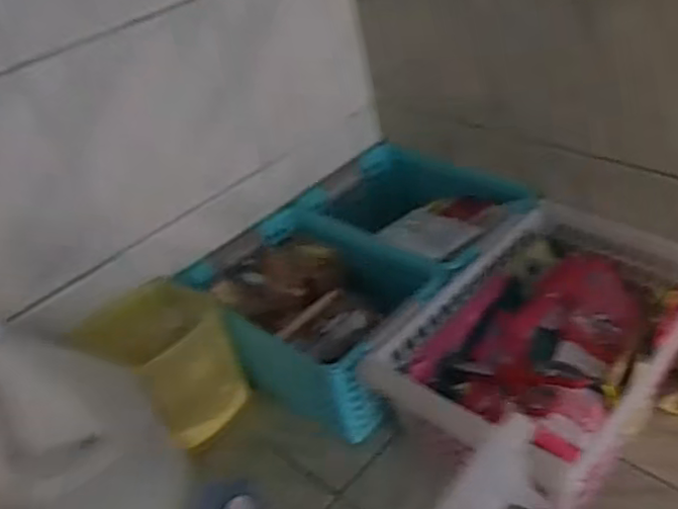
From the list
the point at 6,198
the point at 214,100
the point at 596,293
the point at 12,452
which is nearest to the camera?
the point at 12,452

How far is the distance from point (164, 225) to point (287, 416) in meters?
0.25

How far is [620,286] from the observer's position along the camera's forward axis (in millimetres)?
710

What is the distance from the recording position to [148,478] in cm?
66.5

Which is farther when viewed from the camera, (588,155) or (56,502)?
(588,155)

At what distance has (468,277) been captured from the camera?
2.396 feet

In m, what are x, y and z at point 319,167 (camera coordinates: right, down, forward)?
(-0.021, -0.114, 0.908)

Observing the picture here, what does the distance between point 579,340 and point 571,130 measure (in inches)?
9.42

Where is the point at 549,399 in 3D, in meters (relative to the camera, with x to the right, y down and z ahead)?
(0.205, 0.142, 0.614)

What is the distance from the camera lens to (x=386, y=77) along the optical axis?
0.90 meters

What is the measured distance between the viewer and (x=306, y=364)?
692 mm

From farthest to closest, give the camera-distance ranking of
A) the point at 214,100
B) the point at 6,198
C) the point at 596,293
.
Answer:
the point at 214,100 → the point at 596,293 → the point at 6,198

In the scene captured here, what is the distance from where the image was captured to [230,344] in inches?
29.81

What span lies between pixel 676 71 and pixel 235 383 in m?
0.57

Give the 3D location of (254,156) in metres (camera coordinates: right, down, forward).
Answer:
(-0.097, -0.117, 0.844)

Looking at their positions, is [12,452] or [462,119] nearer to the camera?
[12,452]

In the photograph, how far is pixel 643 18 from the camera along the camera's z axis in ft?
1.95

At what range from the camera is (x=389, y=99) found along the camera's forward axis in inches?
36.12

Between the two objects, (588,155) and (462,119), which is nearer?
(588,155)

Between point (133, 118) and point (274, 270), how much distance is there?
25.2 centimetres

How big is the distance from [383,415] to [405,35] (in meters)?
0.47

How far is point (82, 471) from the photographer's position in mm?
606

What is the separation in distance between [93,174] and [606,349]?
1.824 feet
